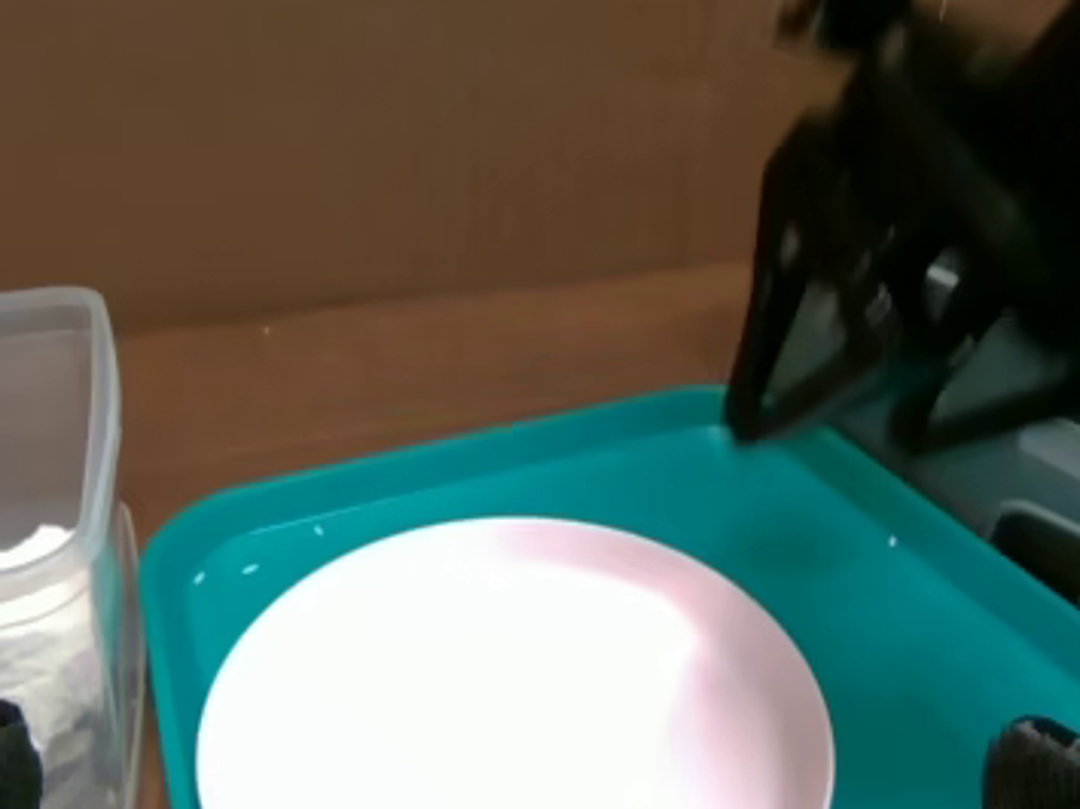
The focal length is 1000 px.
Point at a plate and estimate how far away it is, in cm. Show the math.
Location: (517, 758)
Opposite edges: (199, 735), (831, 735)
Size in the image = 831 - 199 = 632 px
Physical size ≈ 18.5 cm
Depth = focal length * physical size / size in the image = 1000 * 18.5 / 632 = 29.3 cm
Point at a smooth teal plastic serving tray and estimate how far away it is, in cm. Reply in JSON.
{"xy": [950, 651], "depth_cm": 34.7}
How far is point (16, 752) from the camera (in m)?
0.09
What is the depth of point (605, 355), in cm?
55.8
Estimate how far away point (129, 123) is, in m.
0.53
